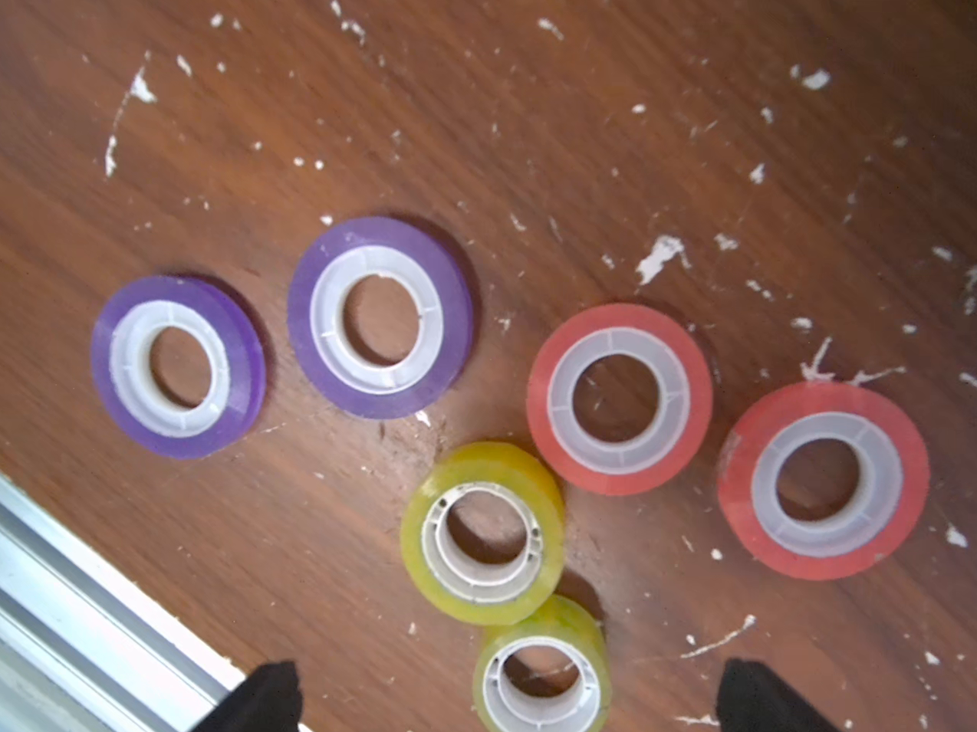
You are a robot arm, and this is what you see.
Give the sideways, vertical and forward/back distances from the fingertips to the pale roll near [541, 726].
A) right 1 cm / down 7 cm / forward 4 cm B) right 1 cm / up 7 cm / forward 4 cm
A
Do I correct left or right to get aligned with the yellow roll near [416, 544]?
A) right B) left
B
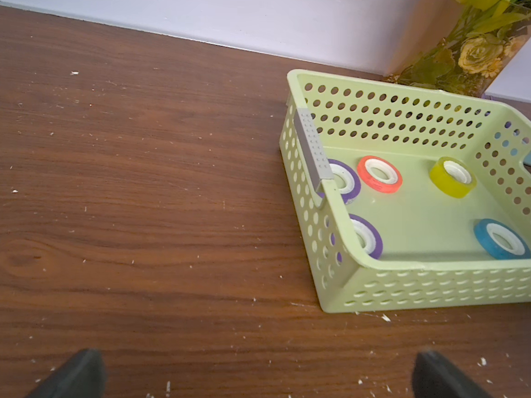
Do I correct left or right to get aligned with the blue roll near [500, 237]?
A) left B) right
B
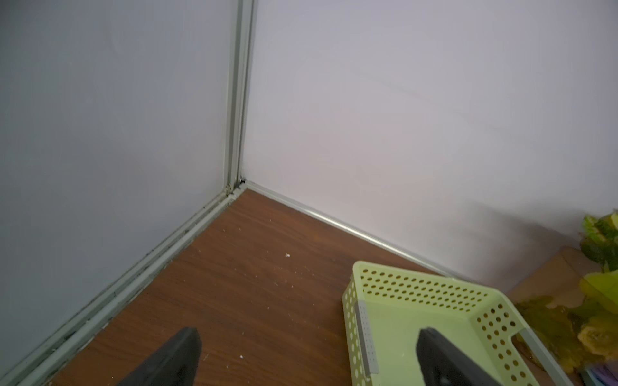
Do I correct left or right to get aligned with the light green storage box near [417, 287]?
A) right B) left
A
